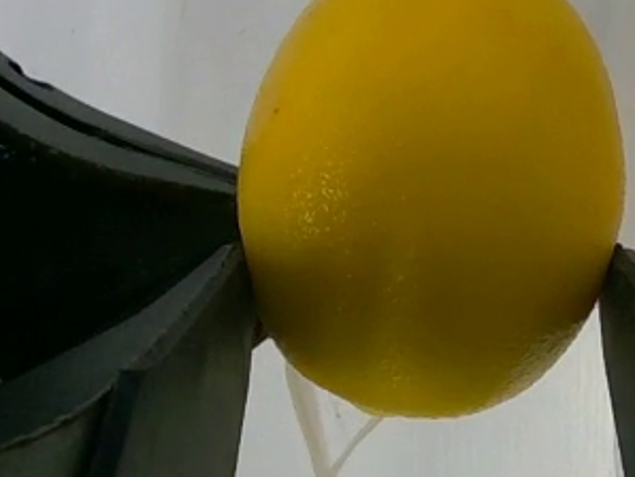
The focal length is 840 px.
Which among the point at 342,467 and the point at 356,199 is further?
the point at 342,467

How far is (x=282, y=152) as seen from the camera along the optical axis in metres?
0.13

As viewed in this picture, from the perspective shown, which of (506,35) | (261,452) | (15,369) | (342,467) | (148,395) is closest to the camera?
(148,395)

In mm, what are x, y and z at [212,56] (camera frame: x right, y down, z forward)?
(-53, -93, 429)

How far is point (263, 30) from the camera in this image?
403 millimetres

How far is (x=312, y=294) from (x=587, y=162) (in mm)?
46

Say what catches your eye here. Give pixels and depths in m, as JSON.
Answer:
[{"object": "bright yellow lemon", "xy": [431, 152], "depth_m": 0.118}]

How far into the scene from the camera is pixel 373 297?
0.13m

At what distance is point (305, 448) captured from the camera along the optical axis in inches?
16.46

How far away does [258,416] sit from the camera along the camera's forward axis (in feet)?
1.43

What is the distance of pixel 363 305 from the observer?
127 millimetres

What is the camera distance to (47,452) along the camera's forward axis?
0.07m

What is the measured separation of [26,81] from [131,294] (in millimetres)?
45

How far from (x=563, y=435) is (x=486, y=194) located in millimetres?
232

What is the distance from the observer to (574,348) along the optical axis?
31.5 centimetres

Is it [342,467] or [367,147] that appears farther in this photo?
[342,467]

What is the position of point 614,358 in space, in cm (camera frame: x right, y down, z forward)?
(4.9, 2.0, 13.4)

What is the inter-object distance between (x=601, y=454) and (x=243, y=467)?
201 mm
